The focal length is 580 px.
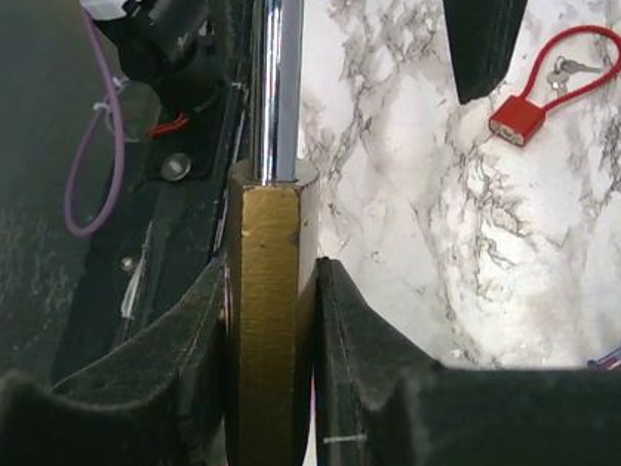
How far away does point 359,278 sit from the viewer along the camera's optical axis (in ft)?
1.503

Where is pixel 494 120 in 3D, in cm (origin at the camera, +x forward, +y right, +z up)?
(46.4, 14.8, 9.1)

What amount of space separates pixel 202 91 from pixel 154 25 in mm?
99

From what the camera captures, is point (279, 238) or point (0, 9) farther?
point (0, 9)

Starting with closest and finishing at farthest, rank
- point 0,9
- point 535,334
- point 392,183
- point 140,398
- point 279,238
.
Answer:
1. point 140,398
2. point 279,238
3. point 535,334
4. point 392,183
5. point 0,9

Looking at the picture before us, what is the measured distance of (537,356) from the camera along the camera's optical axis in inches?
15.66

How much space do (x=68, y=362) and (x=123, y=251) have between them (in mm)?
104

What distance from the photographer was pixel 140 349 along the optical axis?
90mm

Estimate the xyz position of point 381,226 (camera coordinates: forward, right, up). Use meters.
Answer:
(0.472, 0.057, 0.006)

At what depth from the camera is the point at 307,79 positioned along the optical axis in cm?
56.2

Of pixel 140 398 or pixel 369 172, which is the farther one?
pixel 369 172

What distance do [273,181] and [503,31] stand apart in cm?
7.9

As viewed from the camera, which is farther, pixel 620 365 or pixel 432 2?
pixel 432 2

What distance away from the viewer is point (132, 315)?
49.1cm

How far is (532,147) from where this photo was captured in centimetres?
46.4

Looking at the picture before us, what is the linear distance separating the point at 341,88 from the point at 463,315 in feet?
0.804

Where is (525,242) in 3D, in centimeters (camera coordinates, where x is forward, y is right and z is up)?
(43.3, 15.9, -0.7)

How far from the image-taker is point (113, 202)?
1.810ft

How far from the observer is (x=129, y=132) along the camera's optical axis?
59.6 centimetres

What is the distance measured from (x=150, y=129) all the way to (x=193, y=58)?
93 mm

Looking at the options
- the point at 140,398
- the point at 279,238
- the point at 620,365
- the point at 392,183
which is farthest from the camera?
the point at 392,183

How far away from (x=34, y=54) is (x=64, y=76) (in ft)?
0.247

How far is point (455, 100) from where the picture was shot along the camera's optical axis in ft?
1.658
